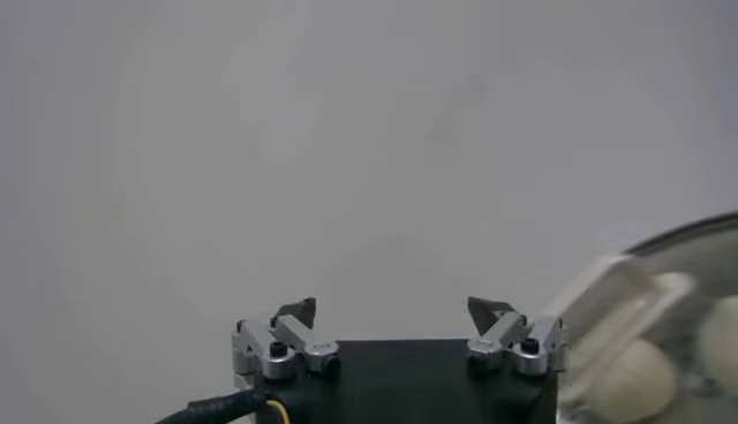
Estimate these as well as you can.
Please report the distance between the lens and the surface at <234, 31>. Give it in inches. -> About 21.4 inches from the camera.
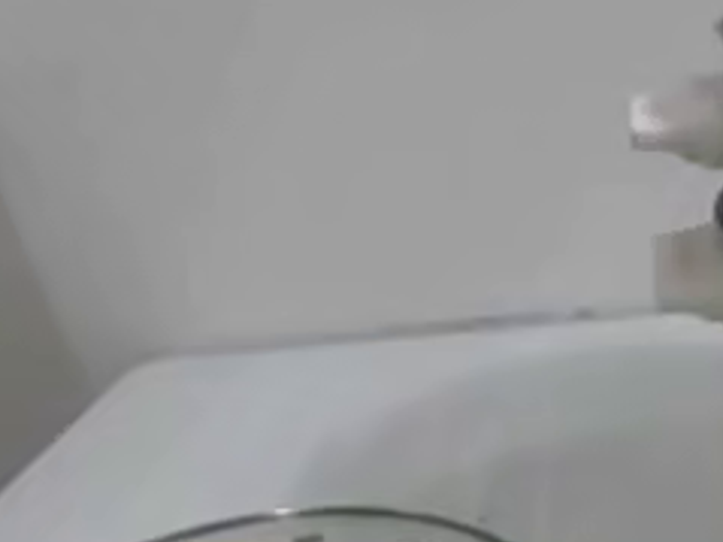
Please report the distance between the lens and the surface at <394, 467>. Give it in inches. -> About 21.4 inches from the camera.
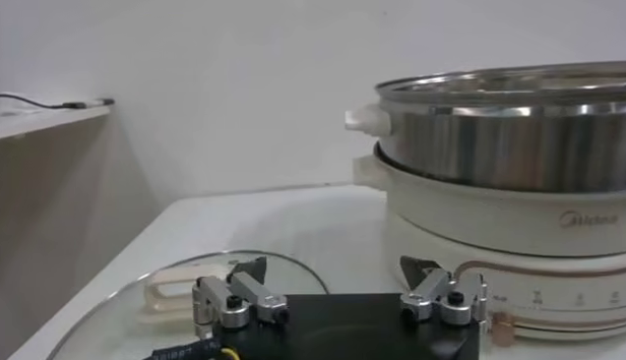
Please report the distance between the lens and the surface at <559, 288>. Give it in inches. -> About 10.3 inches from the camera.
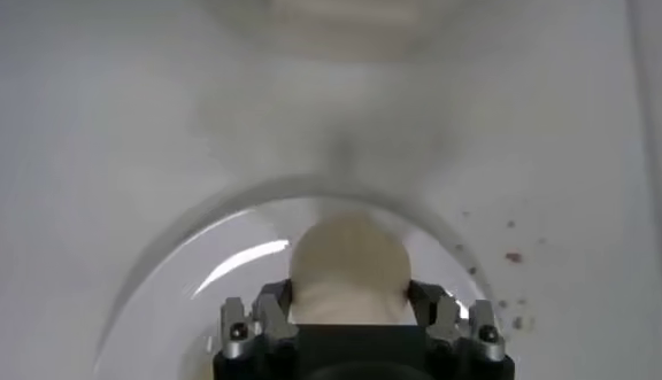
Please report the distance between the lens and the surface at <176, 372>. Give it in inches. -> About 11.9 inches from the camera.
